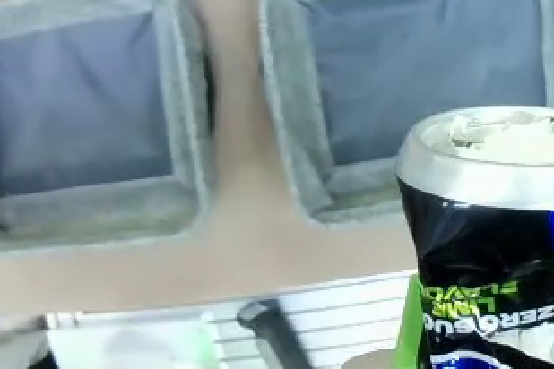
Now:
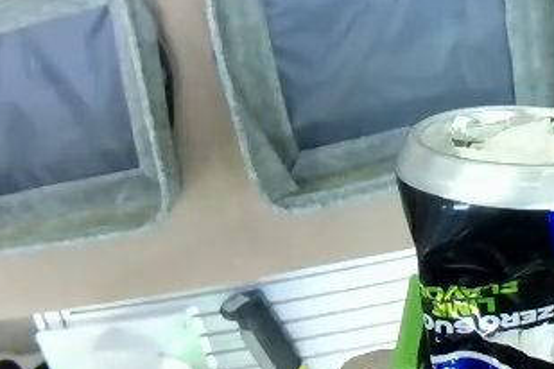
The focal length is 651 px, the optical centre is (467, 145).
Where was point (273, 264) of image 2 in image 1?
[300, 276]
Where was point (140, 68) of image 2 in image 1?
[187, 77]
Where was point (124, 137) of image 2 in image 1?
[160, 143]
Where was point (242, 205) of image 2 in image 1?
[275, 216]
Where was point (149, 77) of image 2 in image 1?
[193, 86]
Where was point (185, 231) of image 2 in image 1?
[215, 240]
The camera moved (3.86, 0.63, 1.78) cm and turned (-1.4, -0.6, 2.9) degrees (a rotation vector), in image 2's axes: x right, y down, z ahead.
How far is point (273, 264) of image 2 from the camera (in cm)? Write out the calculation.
Match in image 1: (300, 276)
Lens distortion: too large to triangulate
Depth ≈ 61.8 cm
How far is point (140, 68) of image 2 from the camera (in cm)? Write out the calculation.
Match in image 1: (187, 77)
Lens distortion: too large to triangulate
Depth ≈ 46.9 cm
